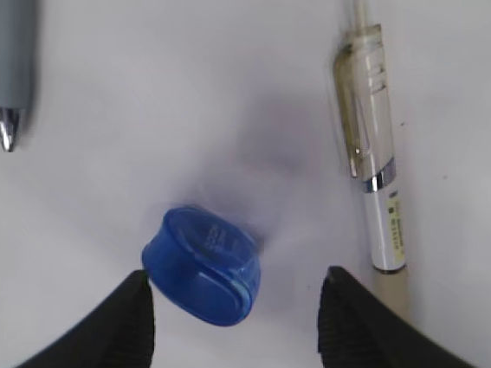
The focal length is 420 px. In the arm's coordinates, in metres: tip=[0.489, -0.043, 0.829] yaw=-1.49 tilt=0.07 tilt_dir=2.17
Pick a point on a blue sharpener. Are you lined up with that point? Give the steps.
Blue sharpener: at (203, 275)
Spot straight below the gripper: (236, 256)
Offset right in the image ≈ -0.009 m
Offset up in the image ≈ -0.003 m
Image right, in the arm's axes = (cos(yaw), sin(yaw)) = (cos(-1.49), sin(-1.49)) = (0.081, -0.997)
Image up, in the arm's axes = (-sin(yaw), cos(yaw)) = (0.997, 0.081)
Move = offset right · image right + offset up · image up = -0.009 · (0.081, -0.997) + (-0.003) · (0.997, 0.081) = (-0.004, 0.009) m
New position = tip + move = (0.489, -0.043) + (-0.004, 0.009) = (0.485, -0.034) m
Length of the move = √((-0.004)² + 0.009²) = 0.010 m
Lined up (within 0.02 m)? 0.010 < 0.02, so yes
